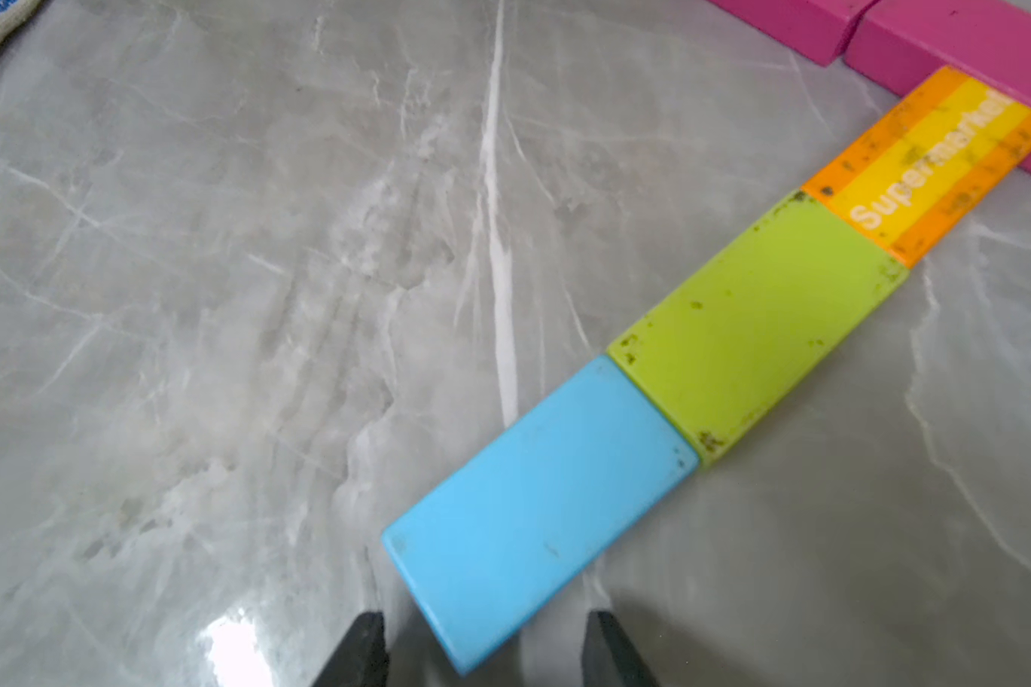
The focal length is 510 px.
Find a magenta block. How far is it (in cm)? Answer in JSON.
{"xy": [937, 22], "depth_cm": 13.6}
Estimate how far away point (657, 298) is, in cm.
12.8
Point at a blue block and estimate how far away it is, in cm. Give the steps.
Position in the image: (526, 514)
Edge pixels: (420, 607), (652, 405)
Size in pixels = sqrt((652 - 420)^2 + (607 - 405)^2) = 308 px
Actual size: about 5.7 cm
Distance from the camera = focal length * actual size / size in pixels = 510 * 5.7 / 308 = 9.4 cm
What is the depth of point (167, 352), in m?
0.136
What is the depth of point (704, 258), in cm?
13.1
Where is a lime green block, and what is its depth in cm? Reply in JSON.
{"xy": [722, 348], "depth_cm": 10.5}
